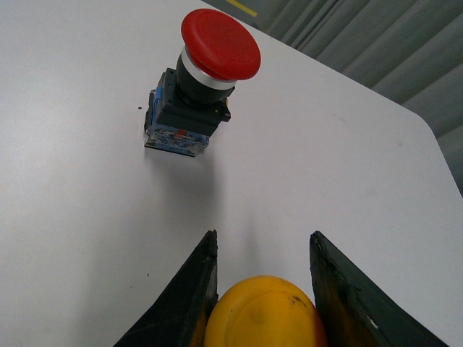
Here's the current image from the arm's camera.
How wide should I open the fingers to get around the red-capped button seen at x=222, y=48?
3.7 cm, roughly.
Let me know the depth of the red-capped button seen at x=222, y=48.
The red-capped button seen at x=222, y=48 sits about 11.9 cm away.
